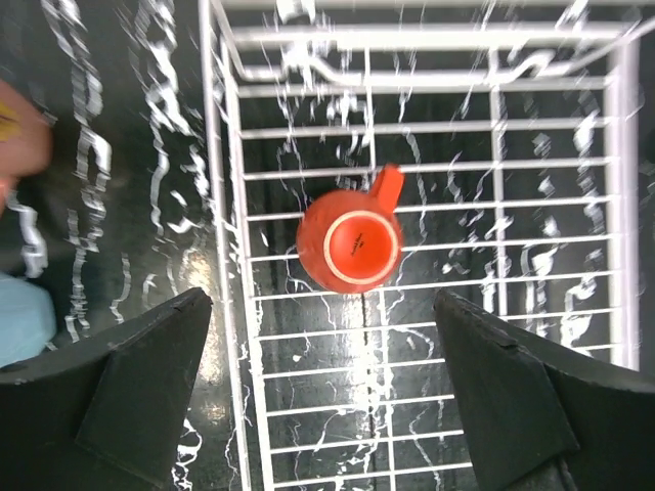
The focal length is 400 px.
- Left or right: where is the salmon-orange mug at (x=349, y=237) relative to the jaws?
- Right.
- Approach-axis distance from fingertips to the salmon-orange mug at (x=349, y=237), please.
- 2.2 inches.
